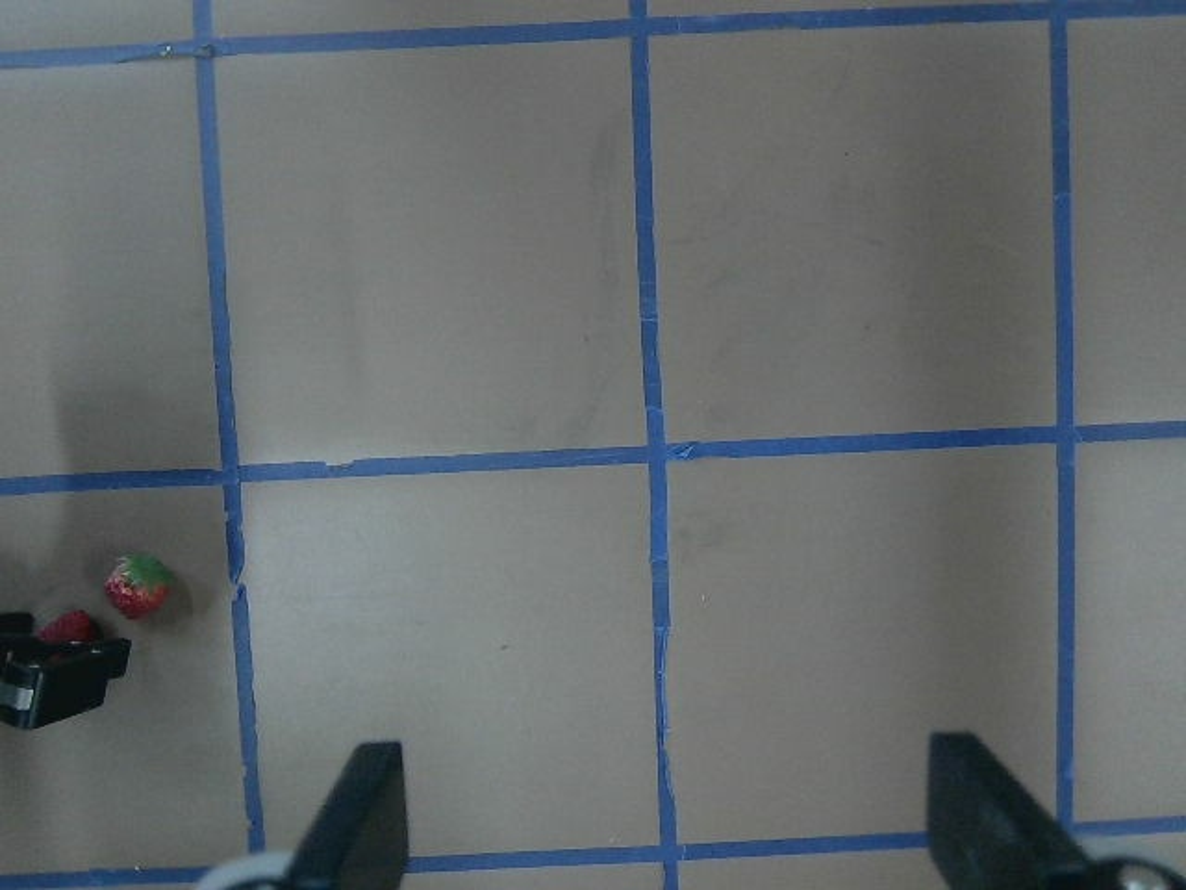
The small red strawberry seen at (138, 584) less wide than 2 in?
yes
